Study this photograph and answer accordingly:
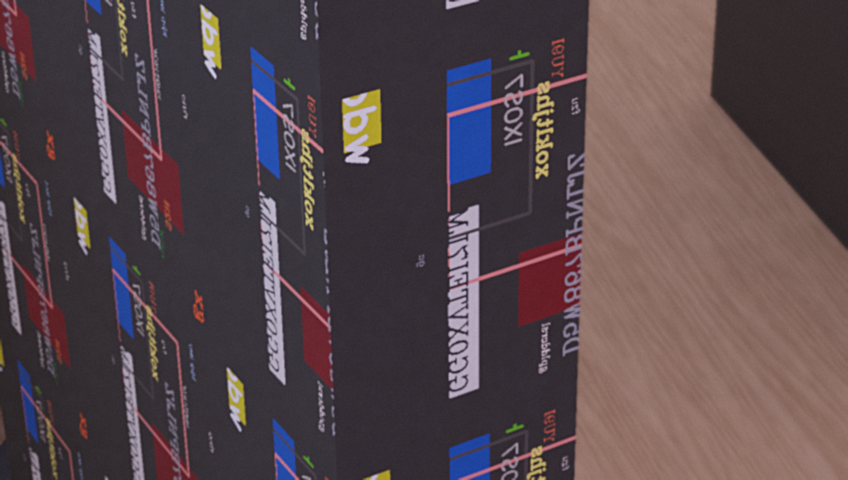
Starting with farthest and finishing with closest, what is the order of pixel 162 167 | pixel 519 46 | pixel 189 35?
pixel 162 167, pixel 189 35, pixel 519 46

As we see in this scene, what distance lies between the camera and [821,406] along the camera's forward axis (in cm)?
228.2

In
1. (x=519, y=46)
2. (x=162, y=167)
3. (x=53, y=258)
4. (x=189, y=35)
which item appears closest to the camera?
(x=519, y=46)

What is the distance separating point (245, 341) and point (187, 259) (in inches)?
1.01

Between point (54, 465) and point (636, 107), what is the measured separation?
7.734 ft

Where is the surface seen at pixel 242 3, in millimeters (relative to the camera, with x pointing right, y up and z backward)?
(-31, 40, -363)

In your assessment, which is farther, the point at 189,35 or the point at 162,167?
the point at 162,167

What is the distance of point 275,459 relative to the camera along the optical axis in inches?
16.17

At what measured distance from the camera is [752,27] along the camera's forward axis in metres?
2.716

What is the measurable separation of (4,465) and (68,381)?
14.0 cm

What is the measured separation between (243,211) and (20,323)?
177 millimetres

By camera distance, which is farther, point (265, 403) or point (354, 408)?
point (265, 403)

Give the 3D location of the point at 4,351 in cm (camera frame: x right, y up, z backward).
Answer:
(-11.2, -3.0, -57.2)

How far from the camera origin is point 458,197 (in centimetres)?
37.0

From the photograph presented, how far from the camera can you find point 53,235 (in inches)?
19.73

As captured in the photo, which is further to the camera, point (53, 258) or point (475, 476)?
point (53, 258)

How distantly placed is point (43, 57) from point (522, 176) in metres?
0.141

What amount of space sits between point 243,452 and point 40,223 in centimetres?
10.9

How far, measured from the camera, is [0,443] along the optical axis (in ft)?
2.173

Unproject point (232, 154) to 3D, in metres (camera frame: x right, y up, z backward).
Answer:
(-0.035, 0.015, -0.386)

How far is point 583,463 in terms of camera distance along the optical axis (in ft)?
7.222

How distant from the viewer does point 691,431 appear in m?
2.246

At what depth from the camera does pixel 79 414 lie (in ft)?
1.720
